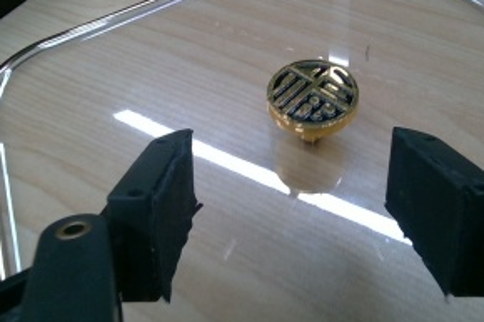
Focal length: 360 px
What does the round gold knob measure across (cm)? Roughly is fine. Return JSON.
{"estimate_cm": 3}
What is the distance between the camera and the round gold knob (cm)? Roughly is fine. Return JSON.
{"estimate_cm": 13}
